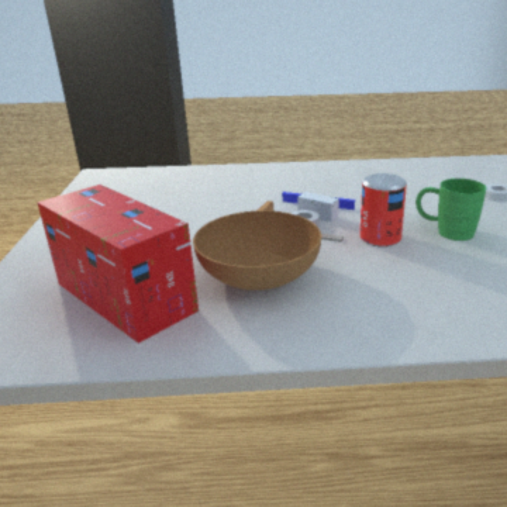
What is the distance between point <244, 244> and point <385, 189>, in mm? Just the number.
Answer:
248
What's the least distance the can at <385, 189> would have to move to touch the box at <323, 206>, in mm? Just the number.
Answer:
72
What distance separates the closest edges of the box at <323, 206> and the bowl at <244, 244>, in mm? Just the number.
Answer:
132
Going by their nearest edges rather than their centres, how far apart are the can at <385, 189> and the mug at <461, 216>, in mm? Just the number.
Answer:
45
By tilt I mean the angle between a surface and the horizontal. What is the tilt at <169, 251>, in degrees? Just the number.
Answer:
90
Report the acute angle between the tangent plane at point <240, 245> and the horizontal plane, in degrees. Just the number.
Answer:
42
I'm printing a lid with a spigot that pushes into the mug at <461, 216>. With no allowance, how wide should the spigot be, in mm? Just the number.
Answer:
73
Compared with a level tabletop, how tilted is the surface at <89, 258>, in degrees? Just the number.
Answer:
90
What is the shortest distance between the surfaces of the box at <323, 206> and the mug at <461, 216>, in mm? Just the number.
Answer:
144
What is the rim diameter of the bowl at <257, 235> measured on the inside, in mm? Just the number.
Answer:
187
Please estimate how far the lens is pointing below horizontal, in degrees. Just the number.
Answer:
28
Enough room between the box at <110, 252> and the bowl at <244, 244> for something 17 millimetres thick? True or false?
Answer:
True
